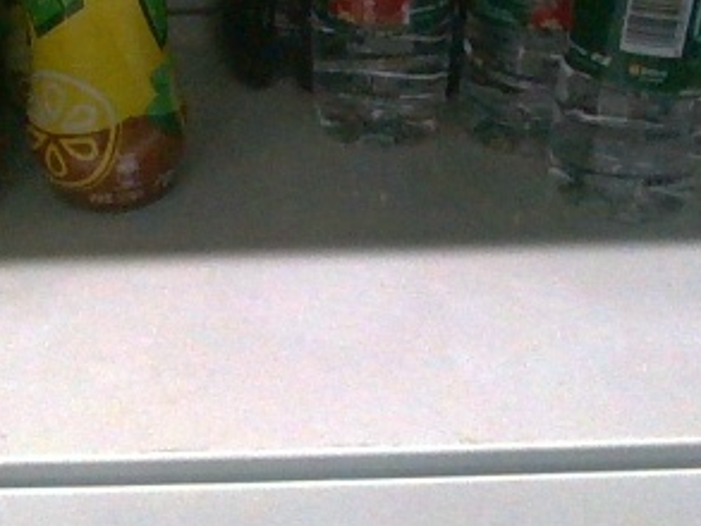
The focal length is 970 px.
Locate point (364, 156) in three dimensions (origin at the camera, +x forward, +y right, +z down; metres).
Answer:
(0.456, 0.007, -0.050)

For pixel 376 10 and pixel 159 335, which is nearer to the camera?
pixel 159 335

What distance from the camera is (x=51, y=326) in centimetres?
33.9

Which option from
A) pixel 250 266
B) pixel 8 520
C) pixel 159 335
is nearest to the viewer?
pixel 8 520

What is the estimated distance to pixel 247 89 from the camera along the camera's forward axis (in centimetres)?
51.3

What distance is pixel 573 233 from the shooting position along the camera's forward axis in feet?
1.331

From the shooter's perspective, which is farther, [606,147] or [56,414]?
[606,147]

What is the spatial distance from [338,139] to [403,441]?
20.4 cm

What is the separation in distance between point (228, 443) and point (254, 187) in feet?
0.524

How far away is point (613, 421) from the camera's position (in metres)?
0.312

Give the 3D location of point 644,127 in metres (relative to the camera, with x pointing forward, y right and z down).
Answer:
(0.387, 0.115, -0.054)

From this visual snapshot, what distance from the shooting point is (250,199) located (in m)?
0.419

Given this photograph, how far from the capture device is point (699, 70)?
37.2 centimetres

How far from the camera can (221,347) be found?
13.13 inches

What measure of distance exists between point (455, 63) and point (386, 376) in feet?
0.679

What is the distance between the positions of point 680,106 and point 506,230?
0.273 ft

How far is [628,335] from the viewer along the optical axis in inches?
13.73

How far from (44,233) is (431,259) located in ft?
0.515

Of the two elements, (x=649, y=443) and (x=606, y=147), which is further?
(x=606, y=147)

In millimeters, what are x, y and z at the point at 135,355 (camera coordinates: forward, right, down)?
(329, -73, 31)

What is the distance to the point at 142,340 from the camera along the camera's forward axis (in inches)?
13.20

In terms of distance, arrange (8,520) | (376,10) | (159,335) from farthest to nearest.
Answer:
(376,10)
(159,335)
(8,520)

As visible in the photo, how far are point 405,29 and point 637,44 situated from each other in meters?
0.105
